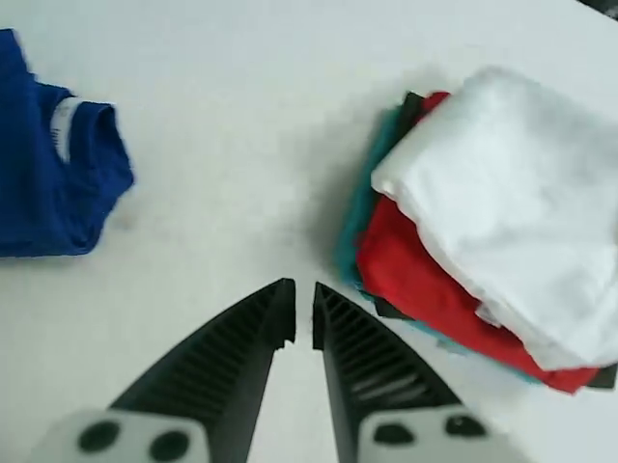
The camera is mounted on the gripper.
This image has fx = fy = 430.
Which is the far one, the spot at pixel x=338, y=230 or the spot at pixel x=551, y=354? The spot at pixel x=338, y=230
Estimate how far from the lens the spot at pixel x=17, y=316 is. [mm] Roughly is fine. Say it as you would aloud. Two hundred thirty-one millimetres
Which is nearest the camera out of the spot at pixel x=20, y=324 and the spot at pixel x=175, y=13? The spot at pixel x=20, y=324
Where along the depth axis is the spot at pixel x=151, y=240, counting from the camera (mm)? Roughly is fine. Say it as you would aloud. Two hundred fifty-four millimetres
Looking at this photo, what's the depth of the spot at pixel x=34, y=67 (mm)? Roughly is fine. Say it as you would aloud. Two hundred sixty millimetres
